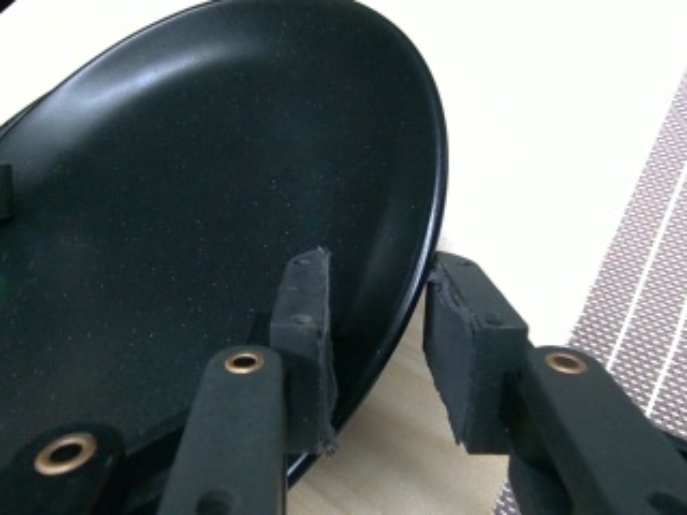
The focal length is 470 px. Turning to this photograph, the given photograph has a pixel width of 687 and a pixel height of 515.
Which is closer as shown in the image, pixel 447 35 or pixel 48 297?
pixel 48 297

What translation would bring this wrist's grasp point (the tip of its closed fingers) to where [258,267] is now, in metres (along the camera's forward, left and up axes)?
(0.053, 0.038, 0.003)

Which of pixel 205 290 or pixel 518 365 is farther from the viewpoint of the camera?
pixel 205 290

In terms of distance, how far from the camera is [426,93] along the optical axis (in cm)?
13.0

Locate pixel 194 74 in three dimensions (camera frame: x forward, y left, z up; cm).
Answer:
(21.1, 6.8, 8.4)

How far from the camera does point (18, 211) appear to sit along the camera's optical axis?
20.1cm

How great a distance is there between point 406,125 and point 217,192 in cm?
8.7

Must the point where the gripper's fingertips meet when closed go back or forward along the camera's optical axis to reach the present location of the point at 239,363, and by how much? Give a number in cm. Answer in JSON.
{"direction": "back", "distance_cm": 4.1}

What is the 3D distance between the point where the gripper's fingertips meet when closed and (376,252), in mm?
12

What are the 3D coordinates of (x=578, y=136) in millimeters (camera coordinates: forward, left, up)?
(181, -91, 47)

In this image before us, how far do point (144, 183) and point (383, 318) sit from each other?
14.8cm

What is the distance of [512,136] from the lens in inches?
7.46

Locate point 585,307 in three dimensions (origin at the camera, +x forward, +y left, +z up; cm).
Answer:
(14.8, -7.6, -1.6)

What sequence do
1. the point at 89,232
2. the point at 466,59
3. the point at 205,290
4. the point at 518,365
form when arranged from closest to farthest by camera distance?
the point at 518,365, the point at 205,290, the point at 89,232, the point at 466,59

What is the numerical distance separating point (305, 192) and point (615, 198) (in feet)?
0.36

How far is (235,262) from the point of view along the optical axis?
171 millimetres

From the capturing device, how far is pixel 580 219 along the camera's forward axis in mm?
163

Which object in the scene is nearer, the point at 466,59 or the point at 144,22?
the point at 466,59

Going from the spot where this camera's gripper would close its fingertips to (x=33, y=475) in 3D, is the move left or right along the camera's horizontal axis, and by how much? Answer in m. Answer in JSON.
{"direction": "left", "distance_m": 0.044}

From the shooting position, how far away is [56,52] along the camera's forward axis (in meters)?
0.34

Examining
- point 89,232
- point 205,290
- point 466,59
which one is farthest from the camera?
point 466,59

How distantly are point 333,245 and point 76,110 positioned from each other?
0.499ft

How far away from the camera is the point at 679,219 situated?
0.15 meters

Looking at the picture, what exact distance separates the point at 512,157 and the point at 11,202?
0.21 metres

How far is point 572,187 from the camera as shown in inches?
6.72

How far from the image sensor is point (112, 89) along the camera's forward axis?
21.6 centimetres

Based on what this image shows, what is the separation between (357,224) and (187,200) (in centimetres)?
8.4
